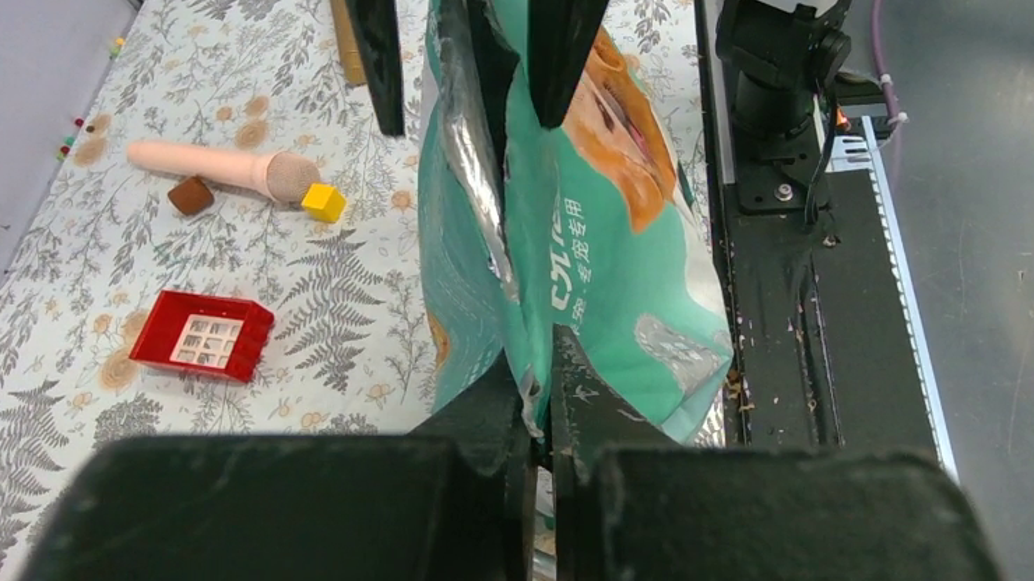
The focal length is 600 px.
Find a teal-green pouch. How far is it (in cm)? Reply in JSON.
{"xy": [514, 215], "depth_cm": 10.3}
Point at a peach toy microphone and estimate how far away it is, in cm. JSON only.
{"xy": [277, 173], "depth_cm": 55.2}
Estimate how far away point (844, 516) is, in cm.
3.1
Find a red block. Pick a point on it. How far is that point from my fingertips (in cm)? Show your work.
Where the fingertips would meet: pixel (544, 339), depth ≈ 14.9 cm
Red block: pixel (207, 333), depth ≈ 53.3 cm
Ahead = object depth - fingertip depth = 53.3 - 14.9 = 38.4 cm
Right of the fingertips ≈ -30.7 cm
Down from the fingertips ≈ 4.4 cm
Straight-line distance = sqrt(ahead^2 + right^2 + down^2) = sqrt(38.4^2 + (-30.7)^2 + 4.4^2) = 49.4 cm
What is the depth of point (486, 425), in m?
0.085
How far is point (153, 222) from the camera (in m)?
0.608
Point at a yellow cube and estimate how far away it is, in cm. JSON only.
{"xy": [322, 204], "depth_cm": 54.9}
